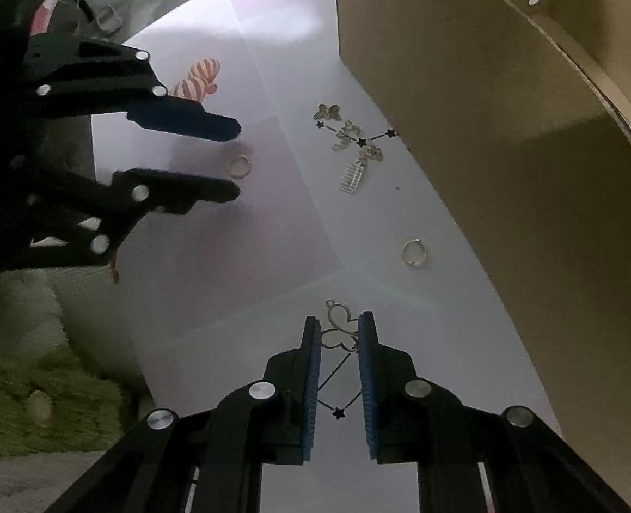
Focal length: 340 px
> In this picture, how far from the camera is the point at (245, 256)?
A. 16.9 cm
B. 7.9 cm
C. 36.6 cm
A.
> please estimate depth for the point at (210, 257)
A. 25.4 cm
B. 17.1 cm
B.
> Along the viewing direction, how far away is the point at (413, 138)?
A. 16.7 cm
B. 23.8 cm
A.
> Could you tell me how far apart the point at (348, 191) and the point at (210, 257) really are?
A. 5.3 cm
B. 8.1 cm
B.
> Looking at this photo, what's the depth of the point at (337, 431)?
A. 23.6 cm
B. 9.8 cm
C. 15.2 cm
C.
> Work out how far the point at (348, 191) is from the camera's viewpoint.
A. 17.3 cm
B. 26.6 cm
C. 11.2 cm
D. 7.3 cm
A.
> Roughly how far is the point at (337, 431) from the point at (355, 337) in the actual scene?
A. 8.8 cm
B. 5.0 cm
B.
